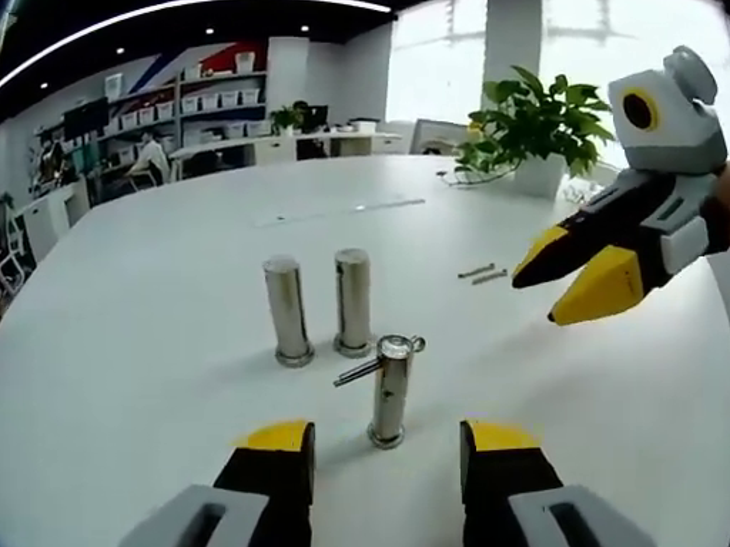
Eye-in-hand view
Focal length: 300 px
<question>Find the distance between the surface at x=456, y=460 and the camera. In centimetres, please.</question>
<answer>12.3 cm.</answer>
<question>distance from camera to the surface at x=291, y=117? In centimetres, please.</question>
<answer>294.8 cm.</answer>
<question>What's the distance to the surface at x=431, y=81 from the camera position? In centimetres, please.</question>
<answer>317.1 cm.</answer>
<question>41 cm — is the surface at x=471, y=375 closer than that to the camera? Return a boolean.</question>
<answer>True</answer>
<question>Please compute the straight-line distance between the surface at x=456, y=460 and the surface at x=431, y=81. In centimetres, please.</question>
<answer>400.9 cm.</answer>
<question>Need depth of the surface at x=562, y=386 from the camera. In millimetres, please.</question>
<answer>160 mm.</answer>
